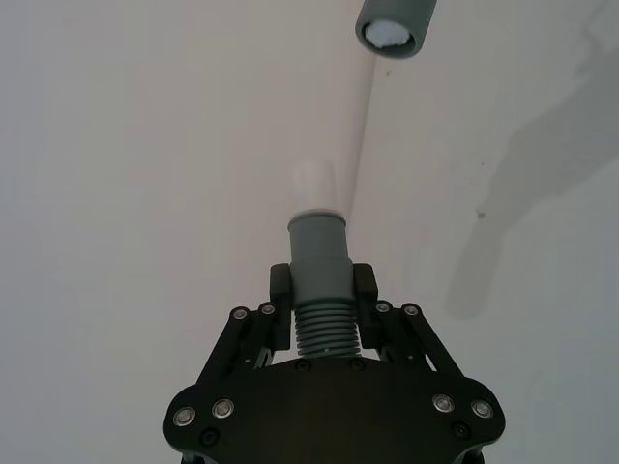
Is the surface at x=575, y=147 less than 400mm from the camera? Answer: Yep.
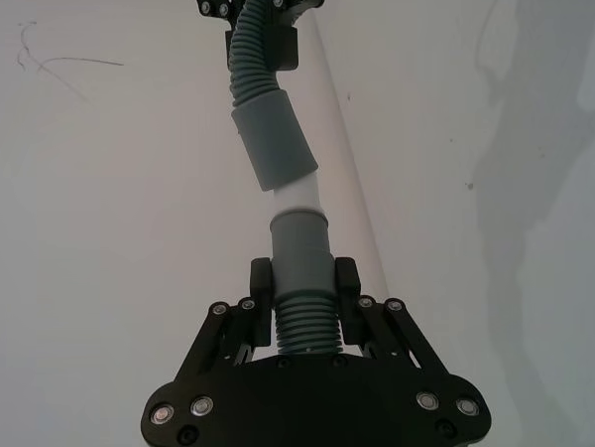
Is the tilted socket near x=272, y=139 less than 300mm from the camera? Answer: Yep.
